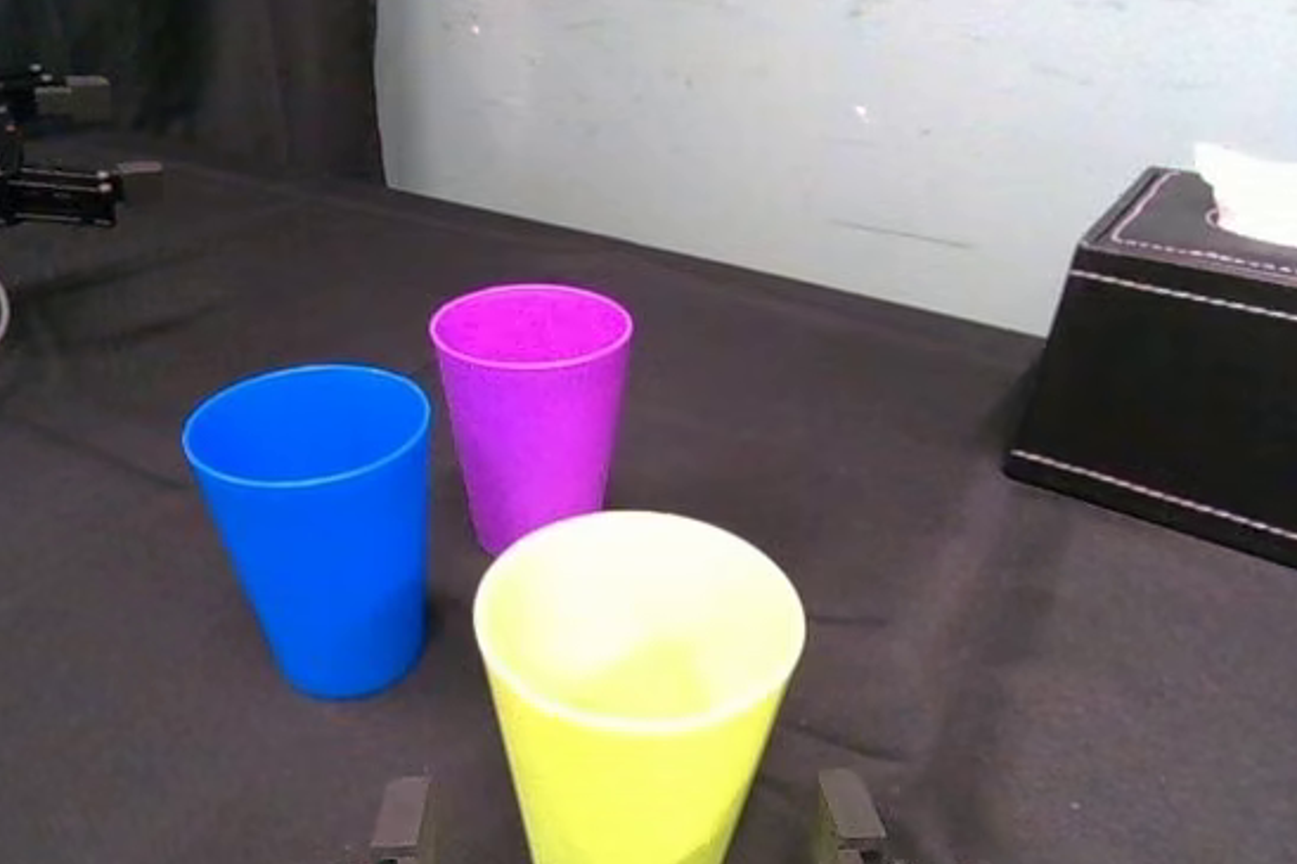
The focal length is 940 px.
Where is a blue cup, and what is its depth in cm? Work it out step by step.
Pixel: (308, 458)
Endpoints: (306, 368), (306, 692)
Size in pixels = 692 - 368 = 324 px
True size ≈ 9.3 cm
Distance from the camera = focal length × true size / size in pixels = 940 × 9.3 / 324 = 27.0 cm
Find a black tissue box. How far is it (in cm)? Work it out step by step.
Pixel: (1165, 415)
Endpoints: (1155, 522), (1244, 240)
Size in pixels = √((1244 - 1155)² + (522 - 240)²) = 296 px
True size ≈ 10.0 cm
Distance from the camera = focal length × true size / size in pixels = 940 × 10.0 / 296 = 31.8 cm
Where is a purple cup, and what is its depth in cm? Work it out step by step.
Pixel: (524, 439)
Endpoints: (453, 429), (622, 391)
Size in pixels = √((622 - 453)² + (429 - 391)²) = 173 px
True size ≈ 5.4 cm
Distance from the camera = focal length × true size / size in pixels = 940 × 5.4 / 173 = 29.3 cm
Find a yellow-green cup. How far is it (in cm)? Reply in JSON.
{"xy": [640, 635], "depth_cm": 21.3}
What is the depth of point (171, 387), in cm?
43.4
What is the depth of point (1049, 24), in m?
0.624
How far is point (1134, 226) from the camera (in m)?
0.328
